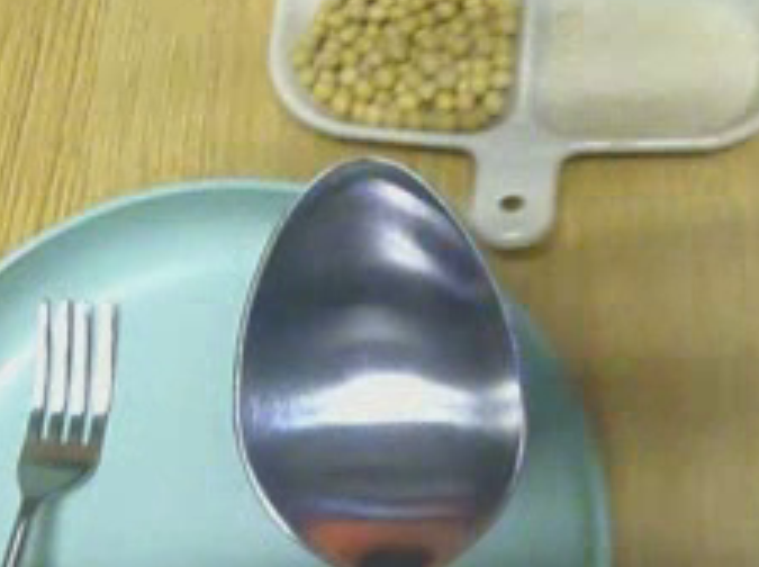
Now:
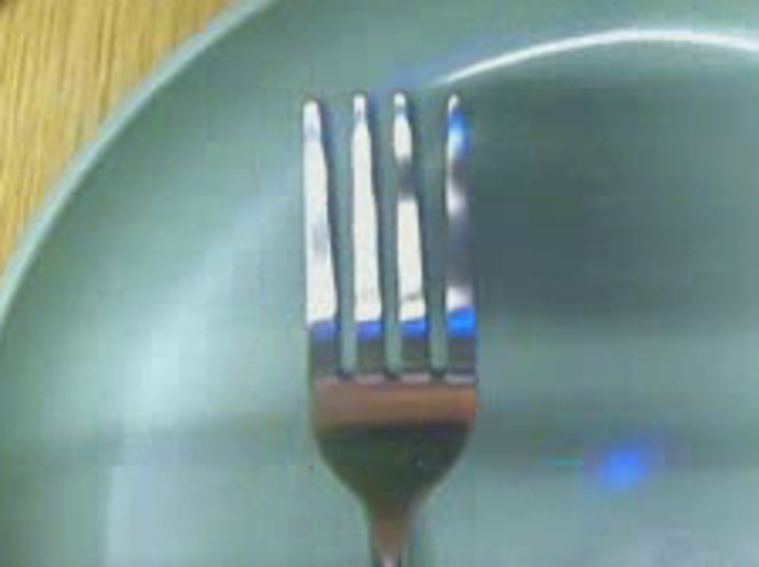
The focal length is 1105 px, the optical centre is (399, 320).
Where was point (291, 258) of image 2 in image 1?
[18, 361]
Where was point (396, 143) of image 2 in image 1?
[62, 300]
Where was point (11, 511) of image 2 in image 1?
out of view
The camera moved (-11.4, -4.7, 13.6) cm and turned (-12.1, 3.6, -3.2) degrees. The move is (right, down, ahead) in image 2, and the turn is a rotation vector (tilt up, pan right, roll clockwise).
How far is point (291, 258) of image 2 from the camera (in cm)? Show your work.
Match in image 1: (18, 361)
Lens distortion: too large to triangulate
Depth ≈ 16.4 cm
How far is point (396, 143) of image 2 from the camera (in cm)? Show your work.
Match in image 1: (62, 300)
Lens distortion: too large to triangulate
Depth ≈ 16.0 cm
